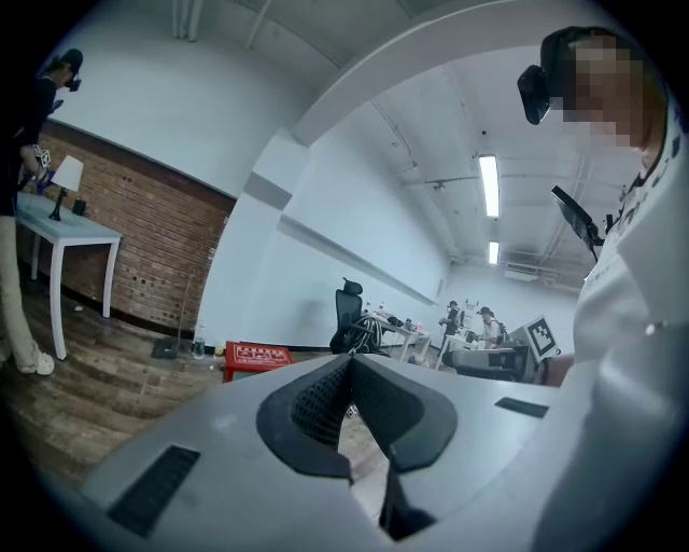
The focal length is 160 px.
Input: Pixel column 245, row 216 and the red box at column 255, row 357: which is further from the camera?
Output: pixel column 245, row 216
